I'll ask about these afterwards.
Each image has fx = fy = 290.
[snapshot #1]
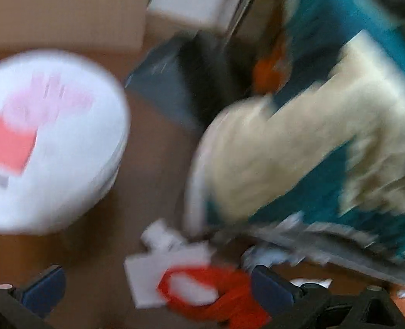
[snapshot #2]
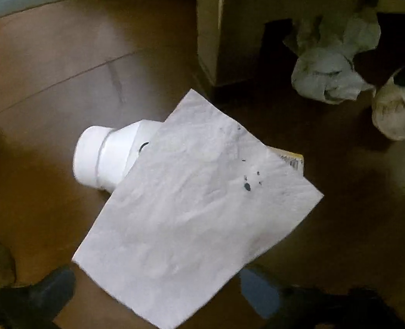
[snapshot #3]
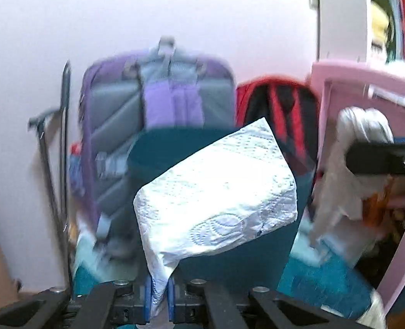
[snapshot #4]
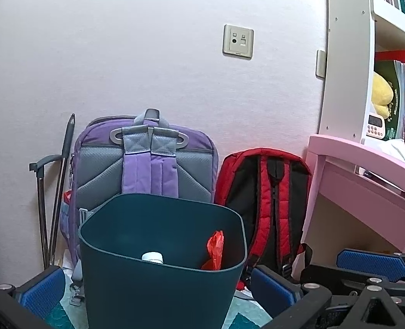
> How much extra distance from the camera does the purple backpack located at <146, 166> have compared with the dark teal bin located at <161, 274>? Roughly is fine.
0.25 m
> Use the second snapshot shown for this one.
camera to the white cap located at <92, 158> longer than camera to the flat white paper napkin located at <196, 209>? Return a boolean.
True
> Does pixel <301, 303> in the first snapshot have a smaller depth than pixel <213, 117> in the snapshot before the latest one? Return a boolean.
True
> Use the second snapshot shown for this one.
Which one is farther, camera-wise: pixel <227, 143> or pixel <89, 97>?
Pixel <89, 97>
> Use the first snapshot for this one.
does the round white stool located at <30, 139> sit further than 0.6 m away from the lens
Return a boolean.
False
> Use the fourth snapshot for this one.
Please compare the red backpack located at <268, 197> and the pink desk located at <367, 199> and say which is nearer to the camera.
The pink desk
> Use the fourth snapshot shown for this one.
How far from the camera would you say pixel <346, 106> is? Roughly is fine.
0.72 m
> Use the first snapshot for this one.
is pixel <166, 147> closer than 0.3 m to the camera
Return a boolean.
False
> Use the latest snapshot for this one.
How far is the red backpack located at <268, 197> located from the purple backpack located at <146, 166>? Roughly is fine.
0.37 m
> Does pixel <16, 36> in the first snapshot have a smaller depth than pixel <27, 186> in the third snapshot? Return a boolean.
True
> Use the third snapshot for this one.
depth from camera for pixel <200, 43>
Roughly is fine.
0.71 m
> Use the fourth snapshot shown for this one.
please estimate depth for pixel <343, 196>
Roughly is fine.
0.71 m
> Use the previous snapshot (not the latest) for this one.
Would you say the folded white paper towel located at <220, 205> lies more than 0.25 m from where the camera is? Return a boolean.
False
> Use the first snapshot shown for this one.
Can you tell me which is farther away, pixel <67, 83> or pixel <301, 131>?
Pixel <67, 83>
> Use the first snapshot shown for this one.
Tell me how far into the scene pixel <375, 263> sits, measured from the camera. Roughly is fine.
0.44 m
